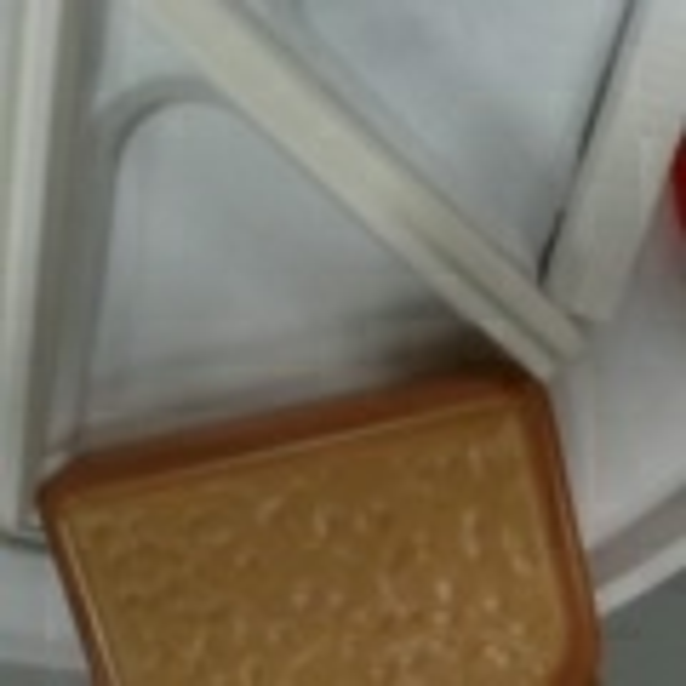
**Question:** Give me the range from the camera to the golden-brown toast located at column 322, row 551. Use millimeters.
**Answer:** 137 mm

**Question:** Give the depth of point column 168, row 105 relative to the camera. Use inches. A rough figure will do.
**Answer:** 5 in

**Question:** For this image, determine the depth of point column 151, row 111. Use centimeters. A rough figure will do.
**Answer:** 13 cm

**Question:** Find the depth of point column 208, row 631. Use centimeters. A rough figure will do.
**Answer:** 14 cm

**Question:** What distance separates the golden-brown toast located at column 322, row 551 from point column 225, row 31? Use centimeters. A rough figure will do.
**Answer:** 8 cm

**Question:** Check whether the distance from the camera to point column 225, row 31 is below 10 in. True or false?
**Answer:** True

